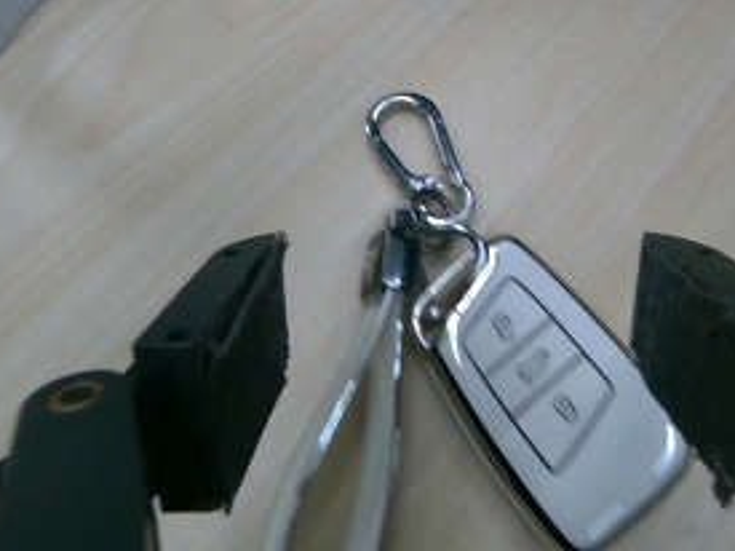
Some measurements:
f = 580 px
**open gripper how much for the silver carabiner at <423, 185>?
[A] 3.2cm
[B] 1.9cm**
B

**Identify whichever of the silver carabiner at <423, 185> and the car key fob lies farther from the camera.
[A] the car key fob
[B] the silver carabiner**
B

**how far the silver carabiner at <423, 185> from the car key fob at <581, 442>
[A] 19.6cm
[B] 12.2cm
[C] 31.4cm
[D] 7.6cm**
D

